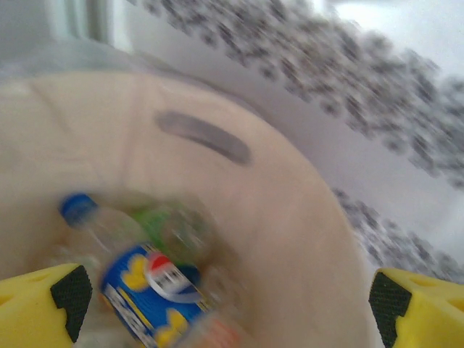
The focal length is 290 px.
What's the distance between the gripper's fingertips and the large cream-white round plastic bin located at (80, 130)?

~184 millimetres

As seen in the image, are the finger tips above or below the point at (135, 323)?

above

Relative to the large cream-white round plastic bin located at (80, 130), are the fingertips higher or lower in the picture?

lower

